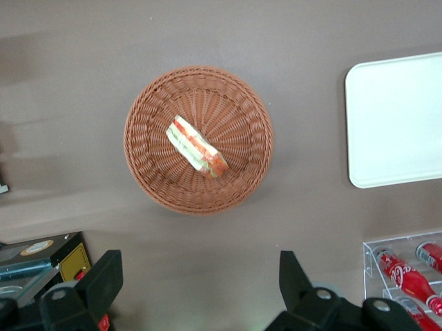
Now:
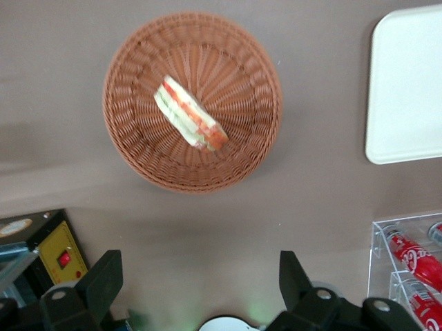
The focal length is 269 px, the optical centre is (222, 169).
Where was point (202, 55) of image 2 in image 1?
[205, 99]
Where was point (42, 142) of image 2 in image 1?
[68, 171]
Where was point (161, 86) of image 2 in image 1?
[172, 123]
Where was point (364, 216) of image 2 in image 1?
[355, 238]
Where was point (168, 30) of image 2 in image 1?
[178, 79]
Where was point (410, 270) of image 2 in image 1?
[398, 285]
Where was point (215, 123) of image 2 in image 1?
[217, 152]
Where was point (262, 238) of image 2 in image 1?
[261, 259]
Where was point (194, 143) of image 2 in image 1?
[199, 168]
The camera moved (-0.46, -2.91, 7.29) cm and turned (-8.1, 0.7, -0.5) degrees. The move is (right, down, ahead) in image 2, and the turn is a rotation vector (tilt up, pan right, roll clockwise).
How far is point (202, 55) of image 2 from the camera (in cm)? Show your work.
In image 1: (205, 99)
Lens distortion: small
Corrected for the turn = (205, 99) rotated by (8.1, -0.7, 0.5) degrees = (202, 56)
Disparity in y = 56 - 55 = 1 px, too small to triangulate
Depth ≈ 45.0 cm
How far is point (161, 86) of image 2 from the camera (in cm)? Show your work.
In image 1: (172, 123)
Lens distortion: small
Corrected for the turn = (172, 123) rotated by (8.1, -0.7, 0.5) degrees = (167, 82)
Disparity in x = 167 - 161 = 6 px, too small to triangulate
Depth ≈ 44.6 cm
